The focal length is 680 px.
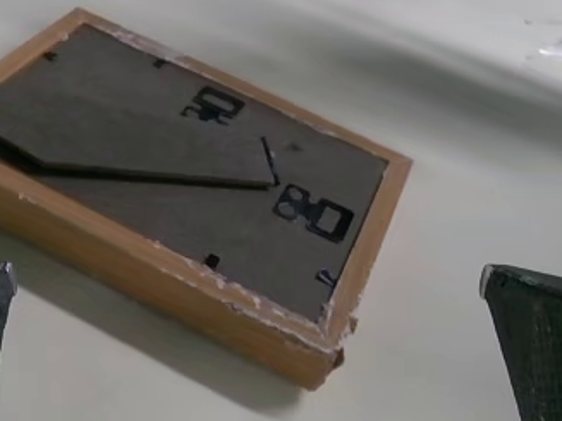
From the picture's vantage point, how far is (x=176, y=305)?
218mm

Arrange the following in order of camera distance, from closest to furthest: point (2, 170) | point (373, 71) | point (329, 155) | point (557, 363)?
point (557, 363), point (2, 170), point (329, 155), point (373, 71)

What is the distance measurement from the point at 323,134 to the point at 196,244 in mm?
91

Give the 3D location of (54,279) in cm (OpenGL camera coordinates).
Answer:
(-7.6, -2.3, -22.0)

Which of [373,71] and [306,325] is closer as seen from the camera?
[306,325]

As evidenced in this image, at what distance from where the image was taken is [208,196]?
0.242 metres

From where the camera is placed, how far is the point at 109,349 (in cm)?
21.0

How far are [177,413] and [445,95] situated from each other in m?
0.260

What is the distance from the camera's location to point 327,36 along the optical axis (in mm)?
401

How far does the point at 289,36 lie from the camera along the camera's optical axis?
0.388m

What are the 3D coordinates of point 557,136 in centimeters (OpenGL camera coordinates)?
(15.1, 4.1, -40.1)

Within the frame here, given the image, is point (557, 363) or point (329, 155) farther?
point (329, 155)

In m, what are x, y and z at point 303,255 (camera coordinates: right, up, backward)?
(0.007, -0.016, -0.238)

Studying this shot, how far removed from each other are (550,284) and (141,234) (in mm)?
149

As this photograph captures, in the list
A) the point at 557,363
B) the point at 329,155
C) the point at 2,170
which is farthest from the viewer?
the point at 329,155

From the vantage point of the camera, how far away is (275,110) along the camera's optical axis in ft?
0.955

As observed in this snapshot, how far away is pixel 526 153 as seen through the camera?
0.375 m

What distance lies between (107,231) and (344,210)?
9.3 cm

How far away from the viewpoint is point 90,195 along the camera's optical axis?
22.3 cm

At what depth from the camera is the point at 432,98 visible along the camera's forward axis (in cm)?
38.7

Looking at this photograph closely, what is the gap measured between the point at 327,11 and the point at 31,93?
22.9cm

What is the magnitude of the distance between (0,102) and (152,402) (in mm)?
120
